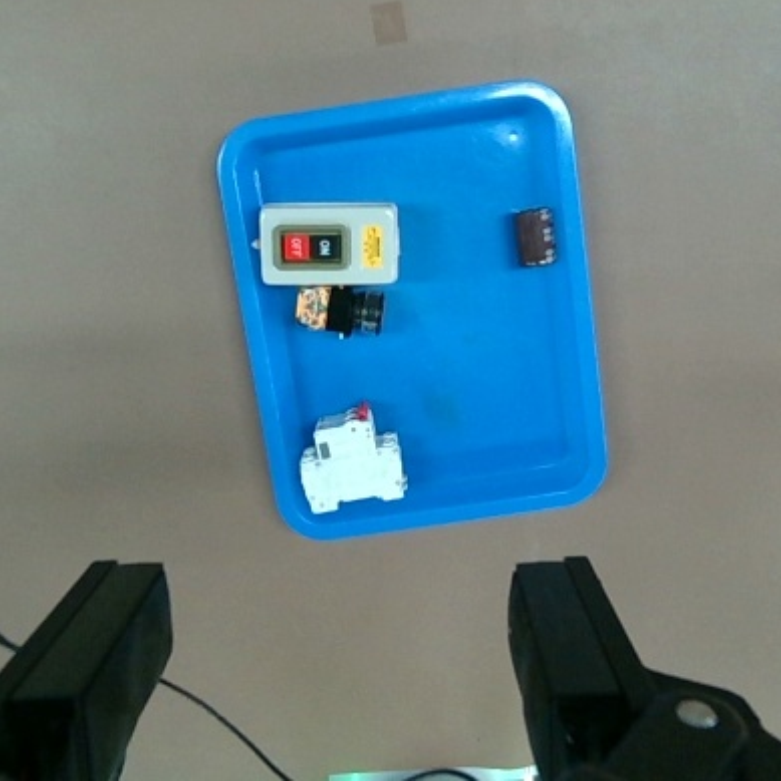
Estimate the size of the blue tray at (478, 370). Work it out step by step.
Real span ≈ 33.0 cm
Edges: (387, 101), (449, 522)
Span in the image = sqrt((449 - 387)^2 + (522 - 101)^2) = 426 px
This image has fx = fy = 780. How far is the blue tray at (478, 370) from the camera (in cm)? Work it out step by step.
Depth = focal length * real span / span in the image = 780 * 33.0 / 426 = 60.4 cm
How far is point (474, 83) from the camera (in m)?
0.591
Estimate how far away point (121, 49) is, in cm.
58.5
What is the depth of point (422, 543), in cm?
65.8
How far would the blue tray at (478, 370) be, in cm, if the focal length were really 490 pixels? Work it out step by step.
Depth = focal length * real span / span in the image = 490 * 33.0 / 426 = 38.0 cm
